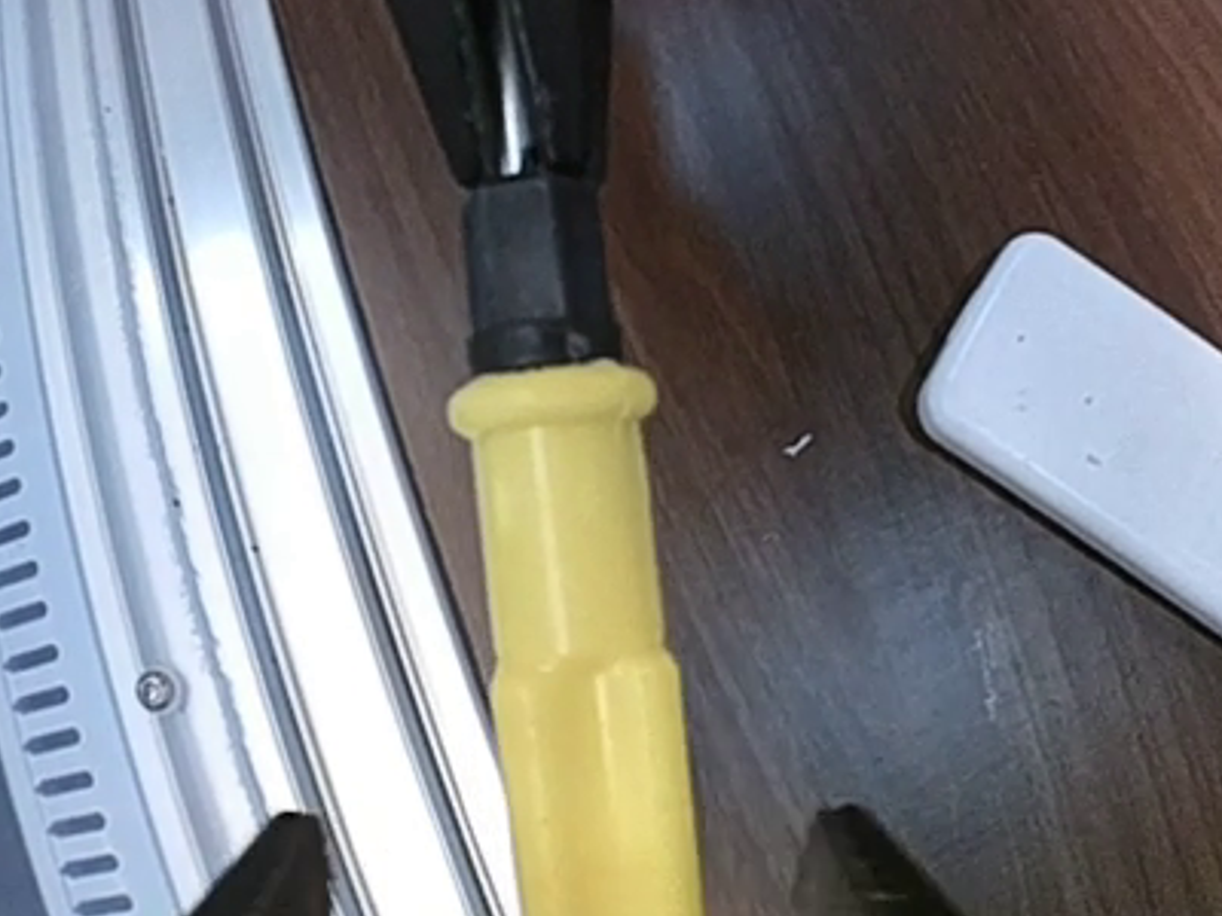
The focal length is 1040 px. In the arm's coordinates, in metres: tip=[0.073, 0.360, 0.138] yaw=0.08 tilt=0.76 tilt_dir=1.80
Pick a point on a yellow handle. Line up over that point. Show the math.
Yellow handle: pixel (585, 682)
Going straight down, the gripper lands at: (566, 865)
Error right in the picture ≈ 0.004 m
Error up in the picture ≈ 0.020 m
Picture right, in the arm's axes = (cos(yaw), sin(yaw)) = (cos(0.08), sin(0.08)) = (0.997, 0.080)
Picture up, in the arm's axes = (-sin(yaw), cos(yaw)) = (-0.080, 0.997)
Move = error right * picture right + error up * picture up = 0.004 * (0.997, 0.080) + 0.020 * (-0.080, 0.997) = (0.002, 0.020) m
Target = tip + move = (0.073, 0.360) + (0.002, 0.020) = (0.075, 0.380) m
Distance to move = sqrt(0.002^2 + 0.020^2) = 0.02010 m
Lined up to begin with (within 0.02 m)? 0.02010 >= 0.02, so no
